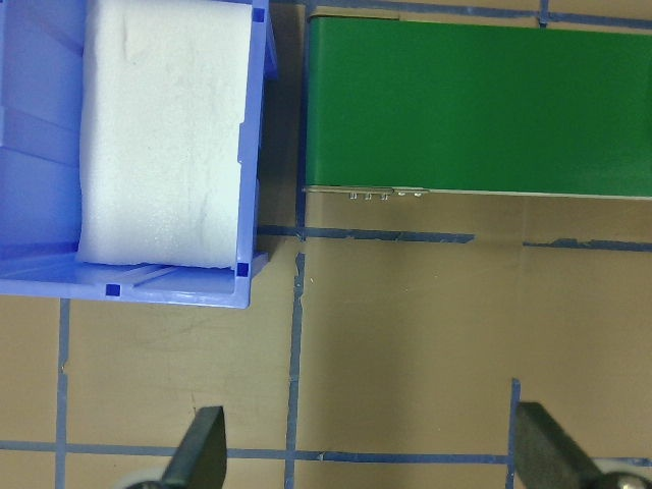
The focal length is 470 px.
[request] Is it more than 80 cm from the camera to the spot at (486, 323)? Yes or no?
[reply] no
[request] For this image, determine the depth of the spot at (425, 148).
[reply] Close to 42.0 cm.
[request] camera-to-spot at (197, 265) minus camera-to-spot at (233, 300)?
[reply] Roughly 10.6 cm farther from the camera.
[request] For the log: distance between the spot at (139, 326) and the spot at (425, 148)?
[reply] 33.6 cm
